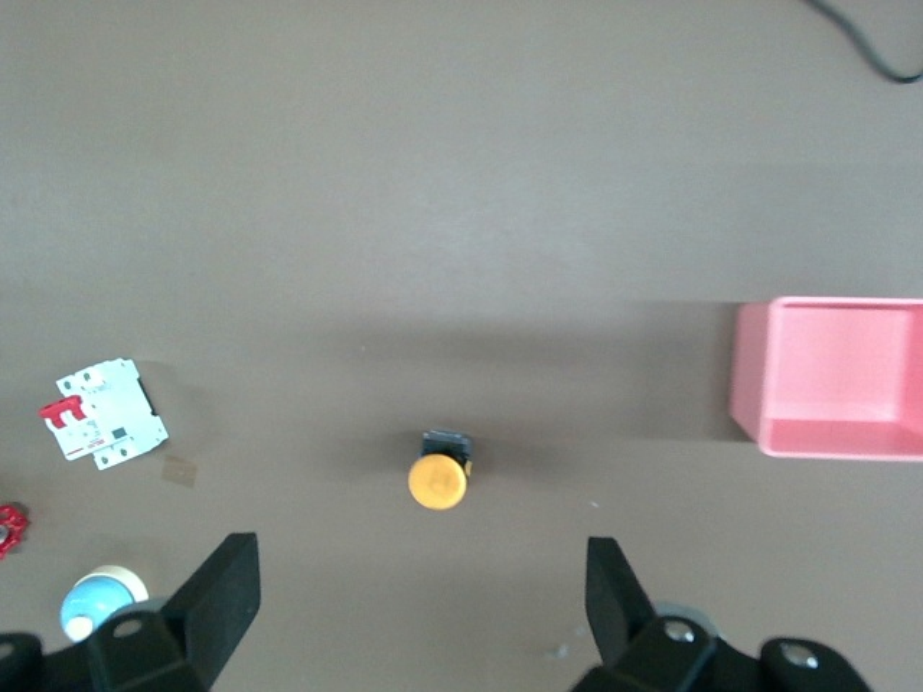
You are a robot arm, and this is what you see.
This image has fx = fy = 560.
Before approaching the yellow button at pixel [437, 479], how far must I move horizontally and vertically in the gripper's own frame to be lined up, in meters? 0.006m left and 0.056m down.
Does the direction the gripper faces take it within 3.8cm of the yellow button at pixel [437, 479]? No.
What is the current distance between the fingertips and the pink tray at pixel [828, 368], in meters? Roughly 0.405m.
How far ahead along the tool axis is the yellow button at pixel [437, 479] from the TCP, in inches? Roughly 8.5in.
